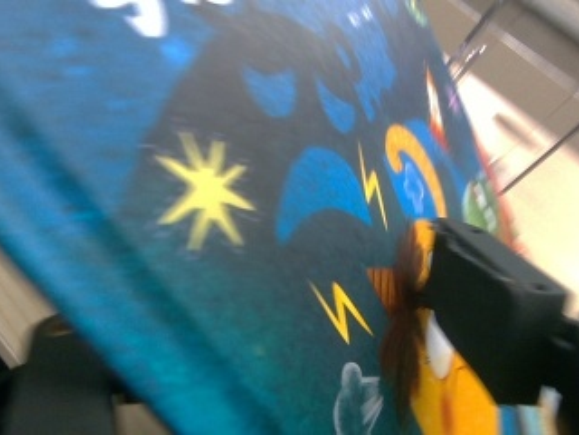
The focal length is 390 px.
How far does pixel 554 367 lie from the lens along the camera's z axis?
0.065 m

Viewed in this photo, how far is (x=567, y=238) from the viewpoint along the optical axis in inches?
13.60

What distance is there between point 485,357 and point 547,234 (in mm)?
321

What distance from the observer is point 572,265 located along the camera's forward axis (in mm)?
317

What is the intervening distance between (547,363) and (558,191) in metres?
0.421

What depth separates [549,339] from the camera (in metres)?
0.065

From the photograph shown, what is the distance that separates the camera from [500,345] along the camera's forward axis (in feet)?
0.219

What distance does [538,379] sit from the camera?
0.067 m

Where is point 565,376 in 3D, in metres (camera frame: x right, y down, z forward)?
(0.043, 0.025, 0.062)

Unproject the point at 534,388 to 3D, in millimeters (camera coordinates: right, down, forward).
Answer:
(41, 29, 67)

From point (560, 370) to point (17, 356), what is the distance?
0.452 feet

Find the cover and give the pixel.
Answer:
(257,182)

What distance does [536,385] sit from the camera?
0.219 feet

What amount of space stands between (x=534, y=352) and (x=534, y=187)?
382 millimetres

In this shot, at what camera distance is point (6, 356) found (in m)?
0.115
